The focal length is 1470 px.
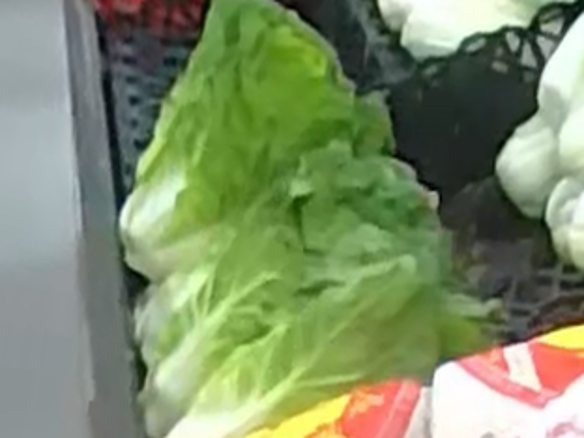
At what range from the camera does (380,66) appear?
4.374 feet

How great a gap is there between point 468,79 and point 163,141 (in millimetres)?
293

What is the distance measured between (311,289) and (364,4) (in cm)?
51.3

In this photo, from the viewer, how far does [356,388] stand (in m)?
0.87

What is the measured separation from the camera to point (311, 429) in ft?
2.80

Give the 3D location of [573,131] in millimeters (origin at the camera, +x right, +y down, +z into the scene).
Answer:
(206, -65, 1065)

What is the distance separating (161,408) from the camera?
1007 millimetres

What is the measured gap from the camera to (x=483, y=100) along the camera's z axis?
128.9cm

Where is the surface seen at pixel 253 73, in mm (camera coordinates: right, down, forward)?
(-28, -110, 1136)

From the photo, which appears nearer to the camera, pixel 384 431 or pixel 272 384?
pixel 384 431

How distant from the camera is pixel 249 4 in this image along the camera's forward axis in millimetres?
1203

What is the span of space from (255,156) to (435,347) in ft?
0.88

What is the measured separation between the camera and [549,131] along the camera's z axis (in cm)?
114.1

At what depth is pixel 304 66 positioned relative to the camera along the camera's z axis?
1131mm

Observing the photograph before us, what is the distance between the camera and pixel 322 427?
2.783ft

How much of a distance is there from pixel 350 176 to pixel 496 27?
0.29 metres

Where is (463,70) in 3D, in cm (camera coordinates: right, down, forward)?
(14.9, -13.0, 128.0)

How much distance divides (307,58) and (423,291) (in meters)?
0.31

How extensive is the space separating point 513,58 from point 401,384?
48.9 centimetres
